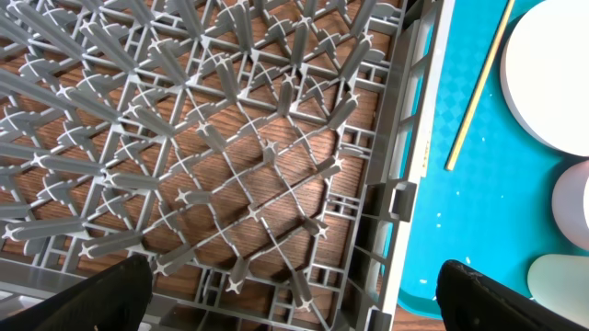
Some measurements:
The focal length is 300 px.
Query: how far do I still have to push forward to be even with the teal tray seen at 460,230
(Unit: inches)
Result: 7.4
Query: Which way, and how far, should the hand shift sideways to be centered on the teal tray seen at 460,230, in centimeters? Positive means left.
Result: -17.8
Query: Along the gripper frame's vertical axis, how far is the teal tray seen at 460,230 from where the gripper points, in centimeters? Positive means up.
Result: -13.0
